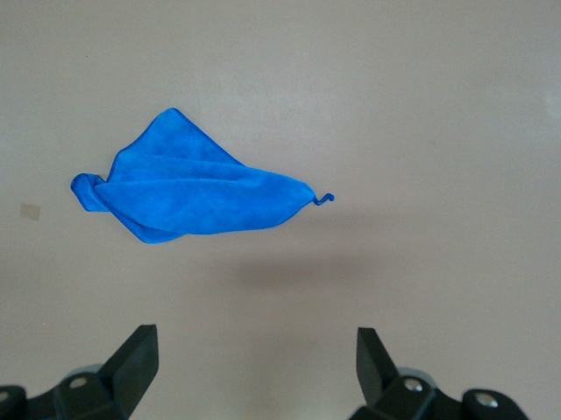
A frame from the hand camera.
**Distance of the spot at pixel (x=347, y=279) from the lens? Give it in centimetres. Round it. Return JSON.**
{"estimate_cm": 58}

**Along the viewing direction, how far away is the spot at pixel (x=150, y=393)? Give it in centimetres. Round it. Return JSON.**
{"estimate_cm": 60}

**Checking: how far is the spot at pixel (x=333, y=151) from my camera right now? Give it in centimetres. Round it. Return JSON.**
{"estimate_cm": 54}

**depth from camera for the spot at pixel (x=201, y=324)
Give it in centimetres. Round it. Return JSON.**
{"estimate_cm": 58}

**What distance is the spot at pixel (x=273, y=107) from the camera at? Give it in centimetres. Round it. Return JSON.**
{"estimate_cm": 53}

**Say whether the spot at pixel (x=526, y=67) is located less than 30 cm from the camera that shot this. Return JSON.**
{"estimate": false}

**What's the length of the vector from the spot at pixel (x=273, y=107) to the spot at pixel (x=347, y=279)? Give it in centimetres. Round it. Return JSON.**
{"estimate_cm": 31}

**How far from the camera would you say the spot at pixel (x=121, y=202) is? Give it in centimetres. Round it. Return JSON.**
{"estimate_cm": 53}

